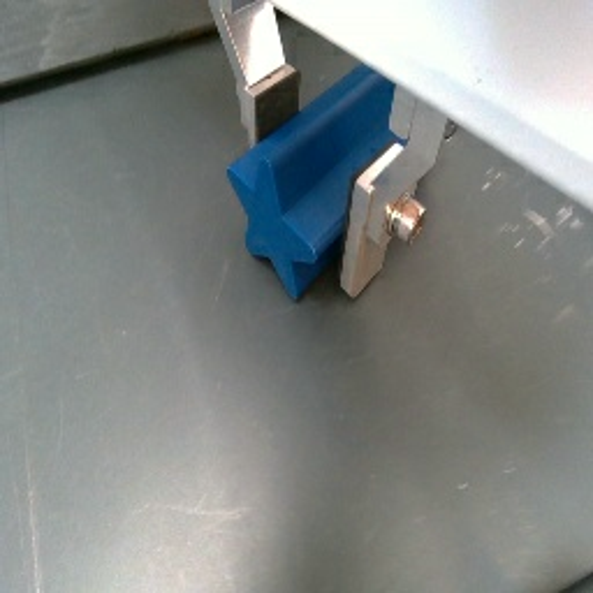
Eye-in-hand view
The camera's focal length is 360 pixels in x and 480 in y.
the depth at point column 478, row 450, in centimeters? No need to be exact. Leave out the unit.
11

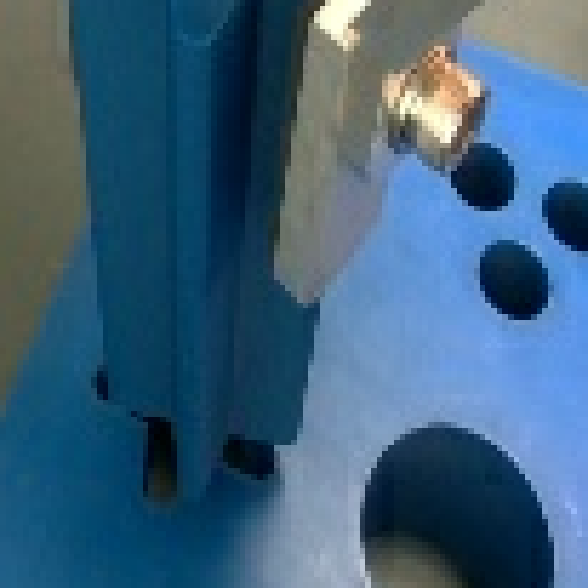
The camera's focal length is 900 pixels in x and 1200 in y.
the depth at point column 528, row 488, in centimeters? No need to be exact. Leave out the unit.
22

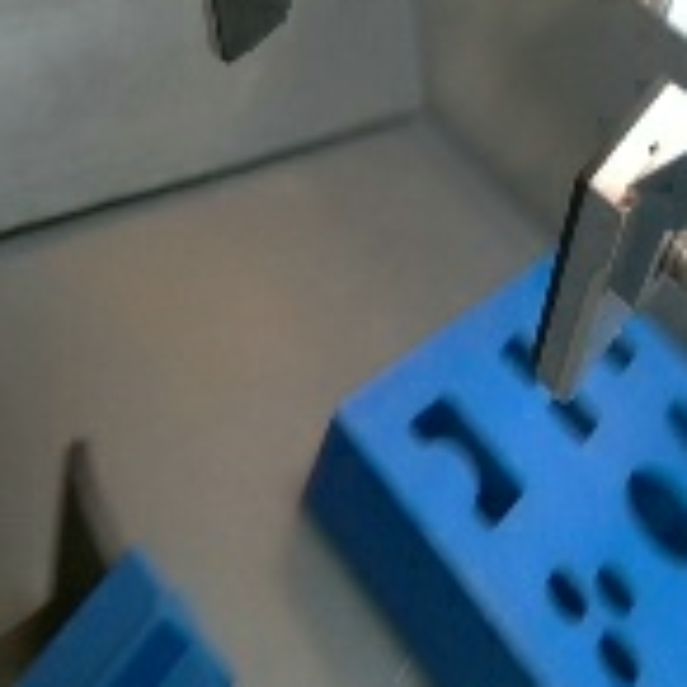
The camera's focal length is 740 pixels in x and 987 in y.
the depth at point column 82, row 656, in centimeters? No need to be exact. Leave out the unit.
20

